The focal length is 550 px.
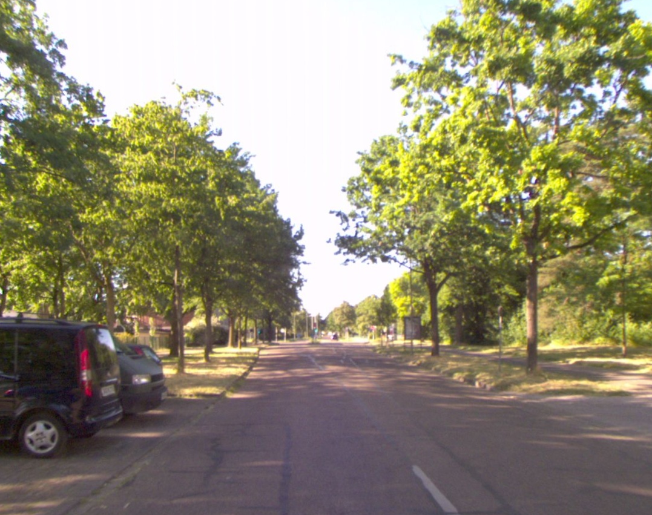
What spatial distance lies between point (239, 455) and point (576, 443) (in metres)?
5.71

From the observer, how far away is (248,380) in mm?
20191

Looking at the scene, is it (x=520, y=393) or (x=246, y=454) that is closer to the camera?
(x=246, y=454)

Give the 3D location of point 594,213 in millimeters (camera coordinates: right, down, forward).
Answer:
(7184, -1106, 15319)

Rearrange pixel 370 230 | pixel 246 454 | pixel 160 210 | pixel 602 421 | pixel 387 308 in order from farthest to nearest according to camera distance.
pixel 387 308 → pixel 370 230 → pixel 160 210 → pixel 602 421 → pixel 246 454

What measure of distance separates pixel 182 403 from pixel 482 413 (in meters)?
7.33

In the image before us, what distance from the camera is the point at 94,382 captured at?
721 centimetres

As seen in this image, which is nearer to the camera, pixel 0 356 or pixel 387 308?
pixel 0 356

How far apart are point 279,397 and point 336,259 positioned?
20349 mm

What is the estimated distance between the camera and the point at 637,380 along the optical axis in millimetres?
19068

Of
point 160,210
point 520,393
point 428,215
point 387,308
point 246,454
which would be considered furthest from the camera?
point 387,308

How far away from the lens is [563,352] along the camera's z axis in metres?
36.2

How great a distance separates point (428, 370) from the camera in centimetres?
2710

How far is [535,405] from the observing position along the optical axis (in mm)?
14381

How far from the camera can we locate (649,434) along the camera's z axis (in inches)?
395

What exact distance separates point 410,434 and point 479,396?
26.0 ft

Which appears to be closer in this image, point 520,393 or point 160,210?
point 520,393

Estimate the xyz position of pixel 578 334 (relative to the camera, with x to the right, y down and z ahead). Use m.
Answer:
(18.79, 5.83, 41.16)

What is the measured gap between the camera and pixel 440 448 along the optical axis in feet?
26.8

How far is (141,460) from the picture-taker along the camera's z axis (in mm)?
7165

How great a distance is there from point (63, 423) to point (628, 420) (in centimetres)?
1101

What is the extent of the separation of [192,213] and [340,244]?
1577cm

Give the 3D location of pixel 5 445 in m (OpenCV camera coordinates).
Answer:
(-4.10, 2.39, 6.67)
